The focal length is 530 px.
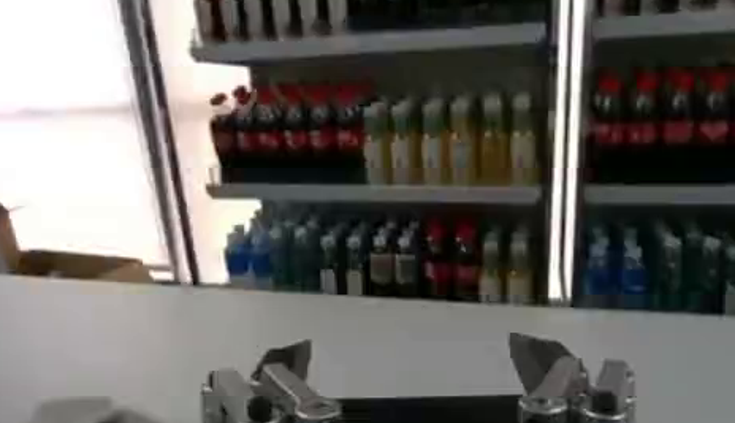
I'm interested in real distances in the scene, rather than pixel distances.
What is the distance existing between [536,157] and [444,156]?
21.6 cm

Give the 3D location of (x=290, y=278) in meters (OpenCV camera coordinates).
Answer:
(-0.211, 0.187, 1.474)

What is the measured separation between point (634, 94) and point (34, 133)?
2.492 meters

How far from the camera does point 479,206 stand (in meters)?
1.454

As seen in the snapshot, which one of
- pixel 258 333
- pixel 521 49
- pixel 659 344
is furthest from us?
pixel 521 49

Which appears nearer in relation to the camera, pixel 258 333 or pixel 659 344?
pixel 659 344

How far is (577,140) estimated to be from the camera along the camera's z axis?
105.4 cm

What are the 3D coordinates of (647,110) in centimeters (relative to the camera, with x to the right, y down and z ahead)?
(61.1, -22.1, 111.6)

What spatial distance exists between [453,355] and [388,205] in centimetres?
113.0

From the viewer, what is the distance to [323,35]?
52.22 inches

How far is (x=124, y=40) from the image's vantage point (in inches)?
84.55

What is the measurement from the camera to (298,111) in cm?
136.9

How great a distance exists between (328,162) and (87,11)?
1.461 metres

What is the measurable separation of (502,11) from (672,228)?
2.175 ft

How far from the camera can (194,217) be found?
2312 mm

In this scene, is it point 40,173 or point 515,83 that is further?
point 40,173

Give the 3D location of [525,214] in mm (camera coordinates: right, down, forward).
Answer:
(439, 9, 1432)

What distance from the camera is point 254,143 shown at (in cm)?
141.1

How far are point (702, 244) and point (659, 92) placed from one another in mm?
355

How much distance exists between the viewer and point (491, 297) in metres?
1.295

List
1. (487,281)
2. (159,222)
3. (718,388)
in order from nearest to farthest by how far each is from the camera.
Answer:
(718,388) < (487,281) < (159,222)

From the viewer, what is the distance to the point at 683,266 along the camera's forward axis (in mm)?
1153
